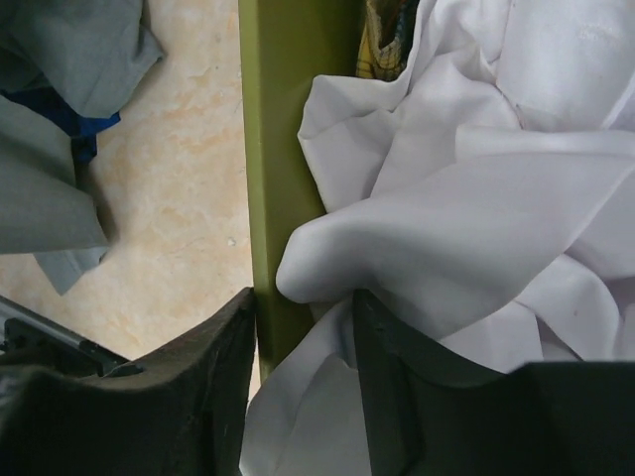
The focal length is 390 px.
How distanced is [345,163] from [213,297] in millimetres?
255

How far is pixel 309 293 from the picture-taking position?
13.6 centimetres

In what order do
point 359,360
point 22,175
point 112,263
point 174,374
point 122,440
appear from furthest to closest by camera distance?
1. point 112,263
2. point 22,175
3. point 359,360
4. point 174,374
5. point 122,440

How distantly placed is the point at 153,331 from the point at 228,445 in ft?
1.174

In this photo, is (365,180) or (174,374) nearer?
(174,374)

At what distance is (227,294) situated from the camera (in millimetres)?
362

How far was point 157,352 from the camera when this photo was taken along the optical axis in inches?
3.36

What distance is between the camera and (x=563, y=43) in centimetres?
11.0

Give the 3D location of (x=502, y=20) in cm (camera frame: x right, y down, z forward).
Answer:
(6.1, -7.3, 12.7)

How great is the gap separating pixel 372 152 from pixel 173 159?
271 millimetres

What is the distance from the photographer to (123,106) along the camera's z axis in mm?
394

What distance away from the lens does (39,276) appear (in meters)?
0.500

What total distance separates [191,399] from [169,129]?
35.5cm

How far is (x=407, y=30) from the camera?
0.480 ft

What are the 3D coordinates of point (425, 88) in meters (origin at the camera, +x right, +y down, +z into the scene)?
(0.041, -0.058, 0.148)

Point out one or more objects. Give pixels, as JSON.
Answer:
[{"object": "plain white shirt", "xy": [476, 198]}, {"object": "yellow-and-black plaid shirt", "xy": [382, 40]}]

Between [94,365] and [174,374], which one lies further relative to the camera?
[94,365]

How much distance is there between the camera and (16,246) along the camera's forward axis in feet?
1.080
